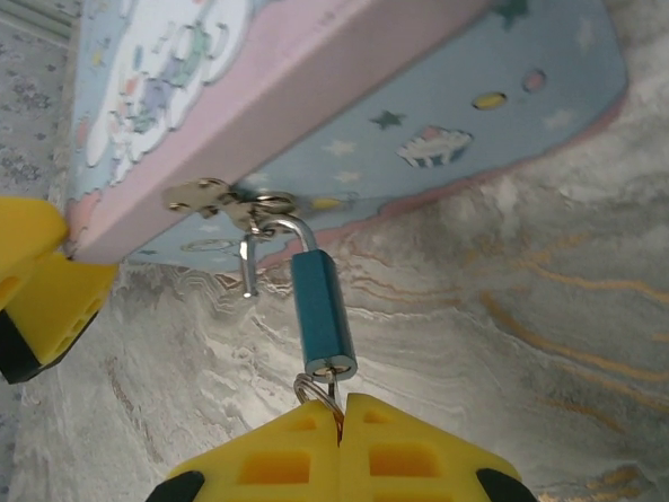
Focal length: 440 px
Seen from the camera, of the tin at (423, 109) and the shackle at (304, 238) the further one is the shackle.
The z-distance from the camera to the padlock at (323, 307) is 9.8 centimetres.
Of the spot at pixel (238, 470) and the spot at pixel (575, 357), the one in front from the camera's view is the spot at pixel (238, 470).
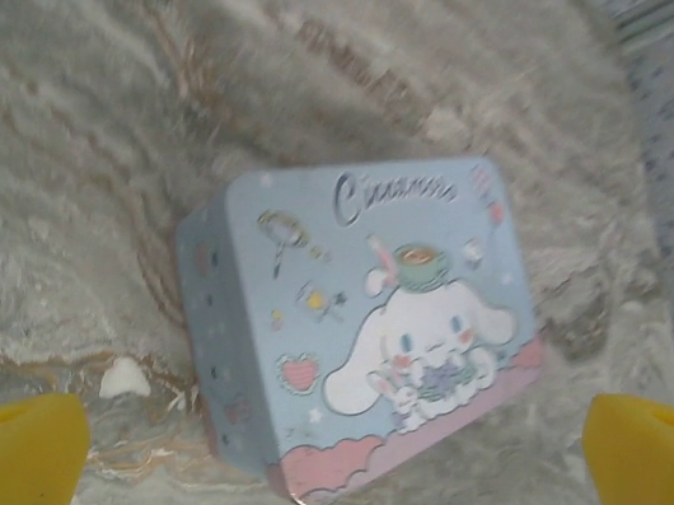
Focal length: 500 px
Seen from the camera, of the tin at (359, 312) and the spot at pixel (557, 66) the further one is the spot at pixel (557, 66).
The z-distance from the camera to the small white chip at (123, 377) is 22.2 centimetres.
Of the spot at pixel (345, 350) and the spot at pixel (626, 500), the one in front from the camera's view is the spot at pixel (626, 500).
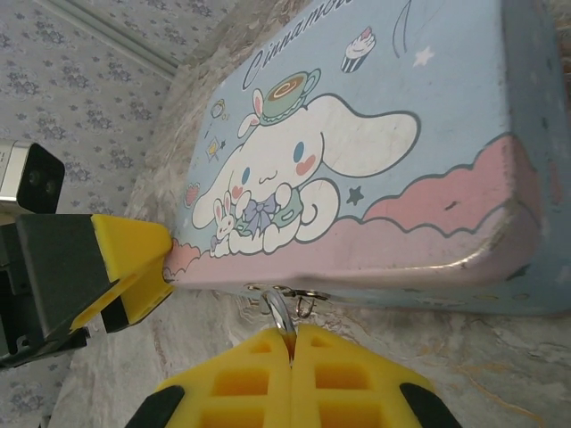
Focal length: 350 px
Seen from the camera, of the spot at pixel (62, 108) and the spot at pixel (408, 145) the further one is the spot at pixel (62, 108).
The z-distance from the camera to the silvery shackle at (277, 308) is 9.3 centimetres.
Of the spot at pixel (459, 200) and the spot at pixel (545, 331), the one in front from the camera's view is the spot at pixel (459, 200).
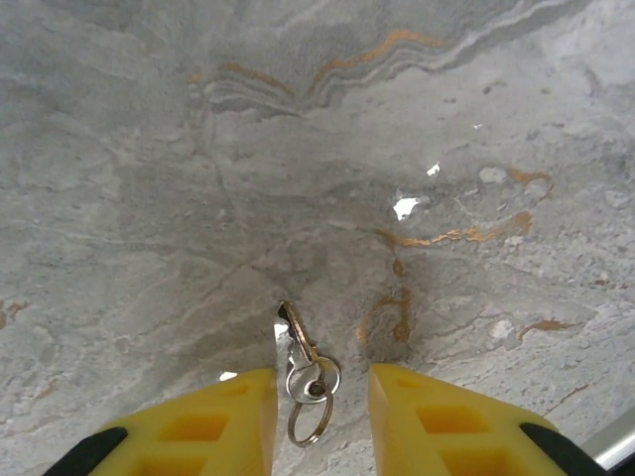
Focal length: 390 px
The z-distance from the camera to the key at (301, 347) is 9.4 centimetres.
